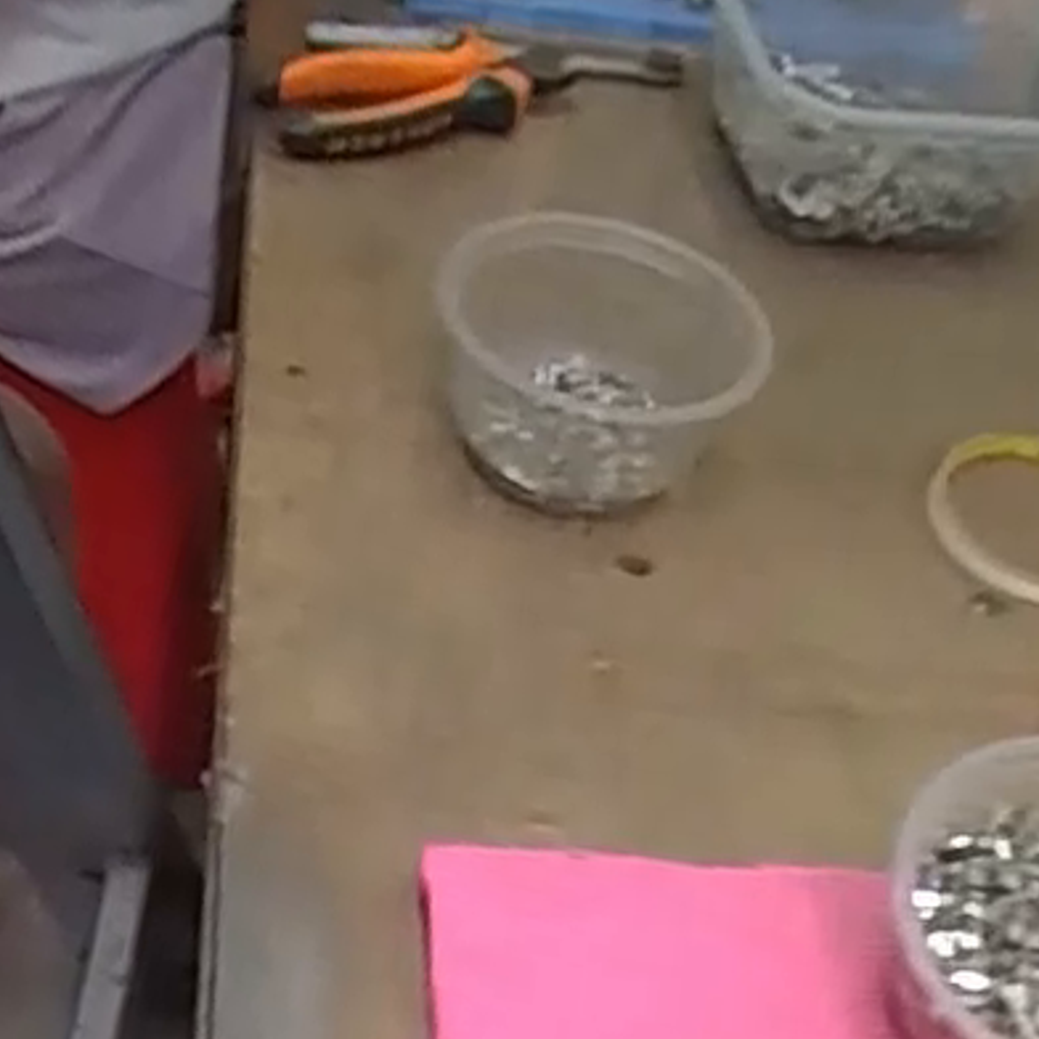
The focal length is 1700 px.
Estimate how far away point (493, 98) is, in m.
0.75
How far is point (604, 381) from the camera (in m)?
0.58
